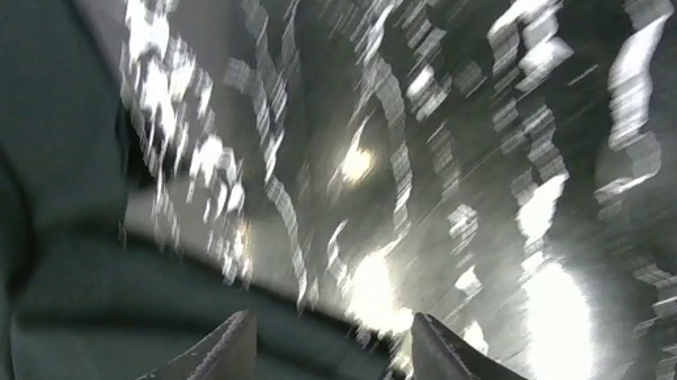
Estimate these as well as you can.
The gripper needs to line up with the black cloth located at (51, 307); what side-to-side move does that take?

Best guess: 7.5 inches left.

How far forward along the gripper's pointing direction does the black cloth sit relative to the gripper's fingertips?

Around 4.5 inches forward.

